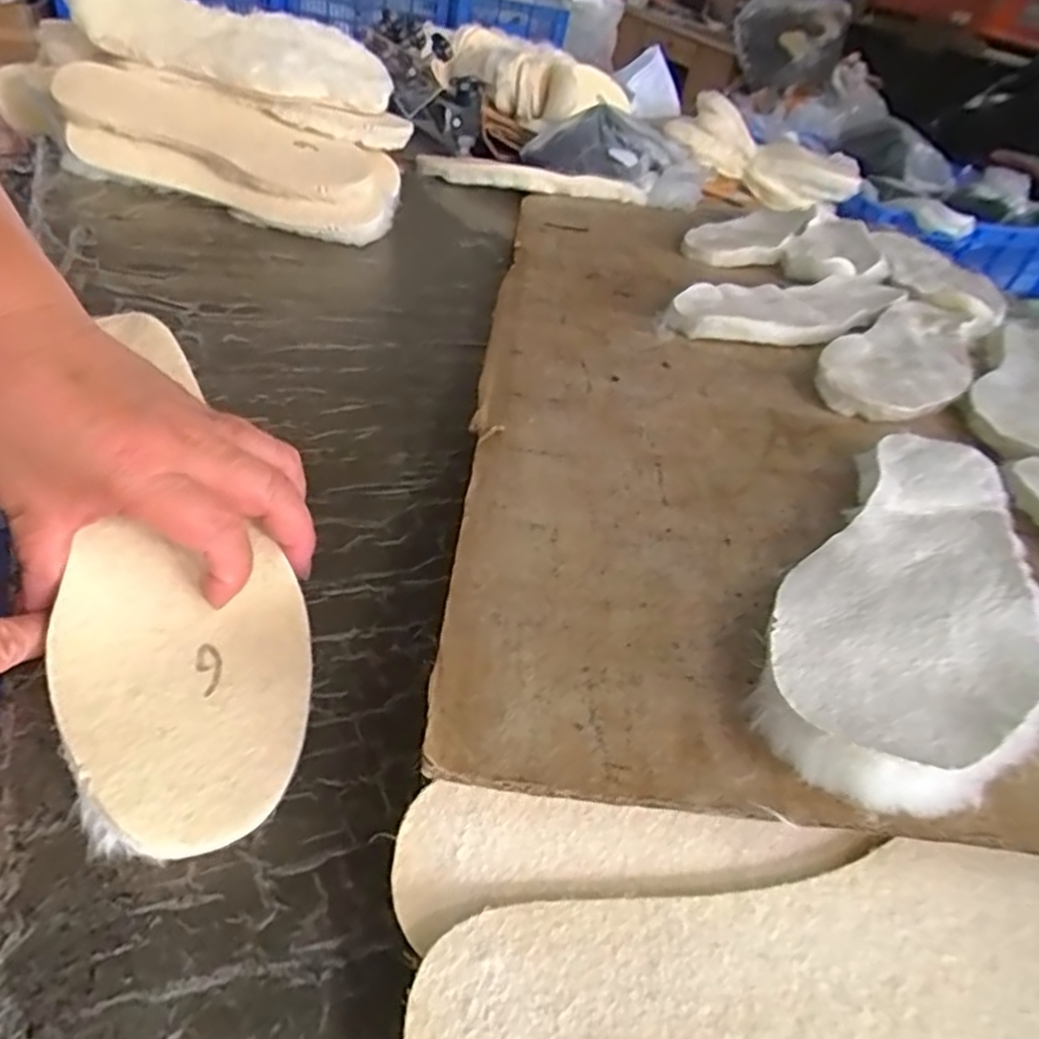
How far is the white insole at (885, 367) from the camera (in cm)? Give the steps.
Endpoints: (816, 367), (974, 367)
Actual size ≈ 12.5 cm
Apparent size = 974 − 816 = 158 px
Focal length ≈ 720 px
Distance from the camera = focal length × actual size / apparent size = 720 × 12.5 / 158 = 57.0 cm
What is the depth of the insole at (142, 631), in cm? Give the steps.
Endpoints: (166, 324), (162, 862)
Actual size ≈ 23.2 cm
Apparent size = √((166 − 162)² + (862 − 324)²) = 538 px
Distance from the camera = focal length × actual size / apparent size = 720 × 23.2 / 538 = 31.0 cm
